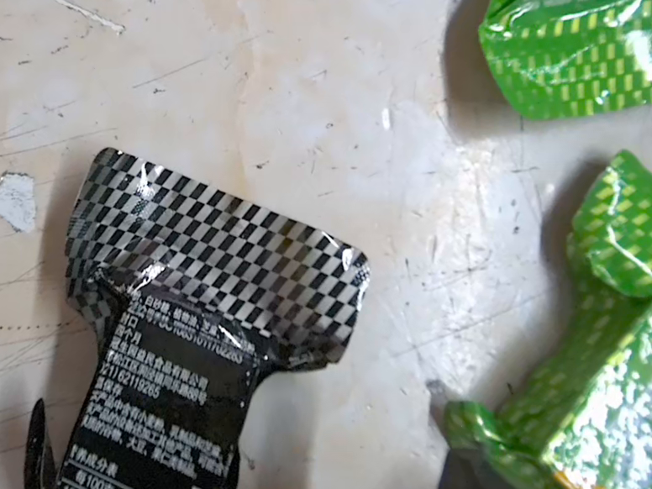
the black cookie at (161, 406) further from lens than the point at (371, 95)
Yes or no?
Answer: no
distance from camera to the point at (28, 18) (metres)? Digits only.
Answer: 0.122
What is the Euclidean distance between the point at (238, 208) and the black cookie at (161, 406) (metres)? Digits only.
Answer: 0.043
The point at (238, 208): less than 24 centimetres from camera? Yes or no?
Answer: yes
